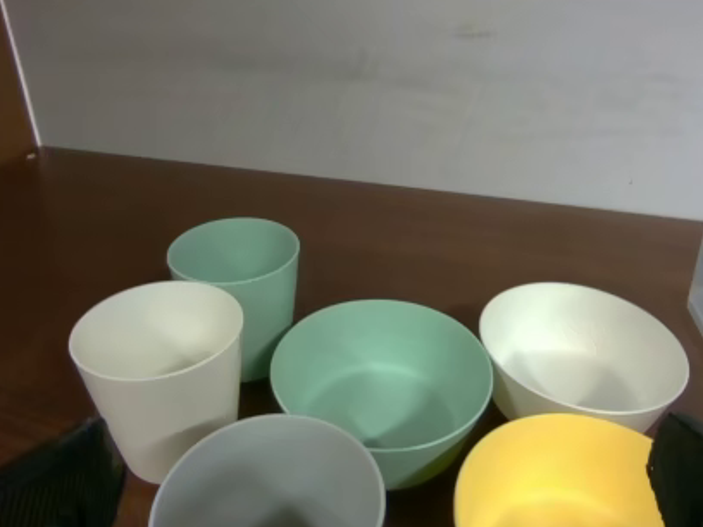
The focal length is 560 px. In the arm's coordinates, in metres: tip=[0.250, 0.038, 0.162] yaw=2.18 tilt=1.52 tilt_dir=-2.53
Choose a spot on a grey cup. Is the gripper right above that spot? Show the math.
Grey cup: at (269, 491)
Where the gripper would land: below the picture
Gap right in the picture ~ -0.042 m
Gap up in the picture ~ 0.084 m
Picture right, in the arm's axes = (cos(yaw), sin(yaw)) = (cos(2.18), sin(2.18)) = (-0.572, 0.820)
Picture up, in the arm's axes = (-sin(yaw), cos(yaw)) = (-0.820, -0.572)
Move = gap right * picture right + gap up * picture up = -0.042 * (-0.572, 0.820) + 0.084 * (-0.820, -0.572) = (-0.045, -0.082) m
Target = tip + move = (0.250, 0.038) + (-0.045, -0.082) = (0.205, -0.044) m
Length of the move = sqrt((-0.045)**2 + (-0.082)**2) = 0.094 m
Lined up (within 0.02 m)? 0.094 >= 0.02, so no
